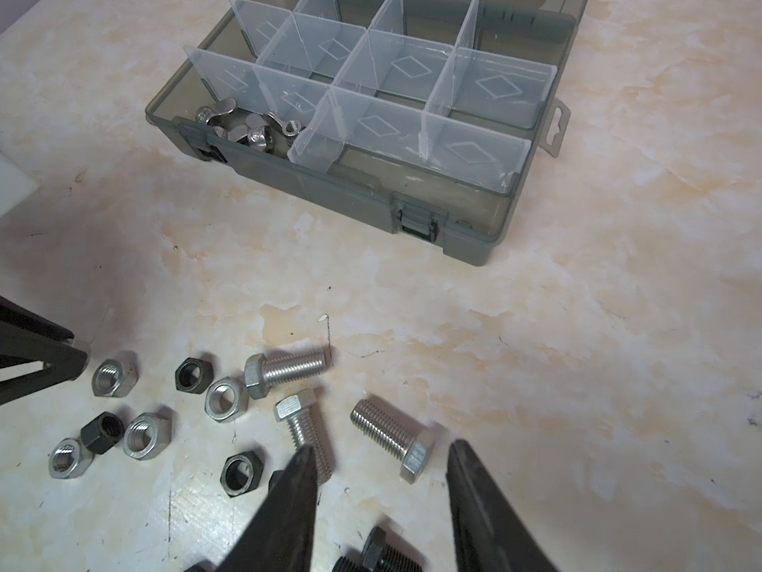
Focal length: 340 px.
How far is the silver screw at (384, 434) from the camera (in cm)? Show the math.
Physical size ≈ 5.0 cm
Edge pixels: (351, 413), (426, 461)
Apparent size = √((426 − 351)² + (461 − 413)²) = 89 px
Depth = focal length × physical size / apparent size = 340 × 5.0 / 89 = 19.1 cm
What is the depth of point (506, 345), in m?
0.225
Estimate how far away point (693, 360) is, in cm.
20.8
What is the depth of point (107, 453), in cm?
23.0
